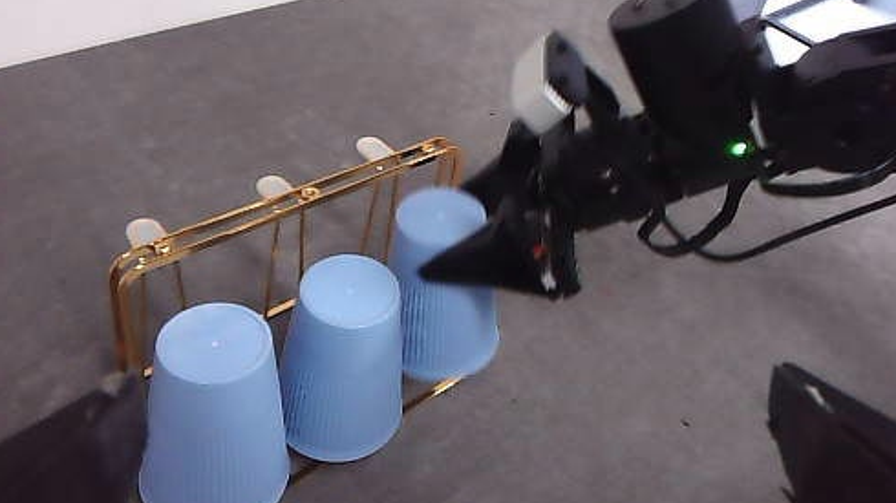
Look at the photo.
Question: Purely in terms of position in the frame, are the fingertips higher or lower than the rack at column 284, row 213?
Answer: Lower

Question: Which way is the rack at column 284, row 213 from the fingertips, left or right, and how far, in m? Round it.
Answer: Left 0.10 meters

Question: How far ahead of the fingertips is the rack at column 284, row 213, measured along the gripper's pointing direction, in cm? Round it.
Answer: Approx. 33 centimeters

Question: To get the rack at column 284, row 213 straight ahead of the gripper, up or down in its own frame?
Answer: Down

